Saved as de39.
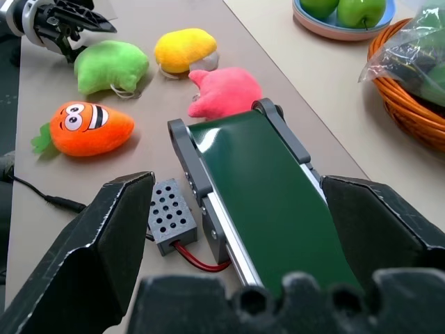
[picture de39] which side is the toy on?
left
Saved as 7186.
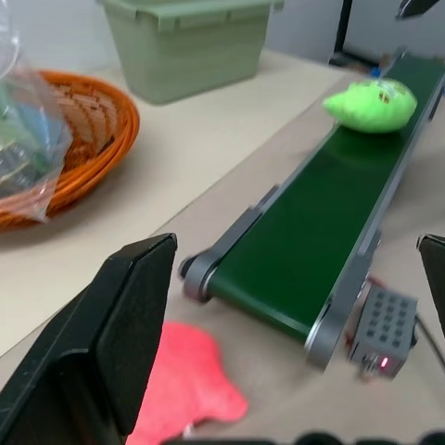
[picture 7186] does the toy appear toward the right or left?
right
